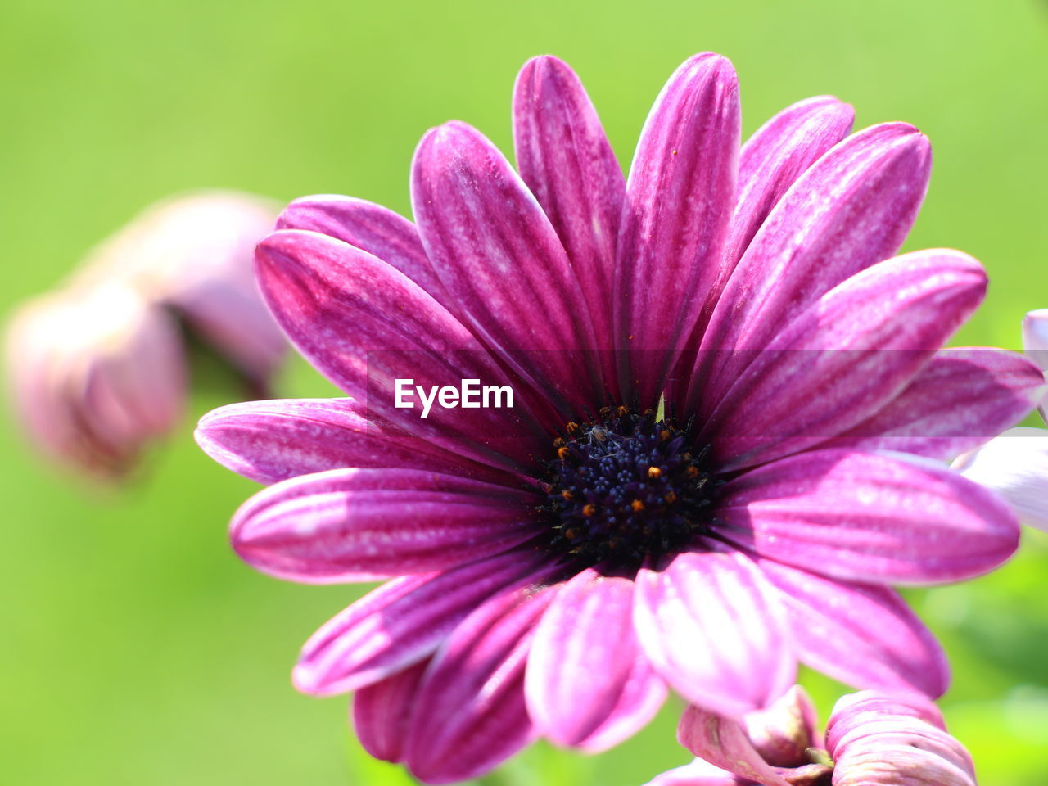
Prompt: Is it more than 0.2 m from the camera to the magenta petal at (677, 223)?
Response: No

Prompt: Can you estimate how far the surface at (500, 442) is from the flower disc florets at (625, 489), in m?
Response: 0.01

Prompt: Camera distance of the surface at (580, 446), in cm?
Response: 14

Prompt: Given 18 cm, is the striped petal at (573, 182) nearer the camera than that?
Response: Yes

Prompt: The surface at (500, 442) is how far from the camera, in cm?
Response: 13

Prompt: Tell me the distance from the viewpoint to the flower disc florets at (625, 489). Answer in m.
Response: 0.13

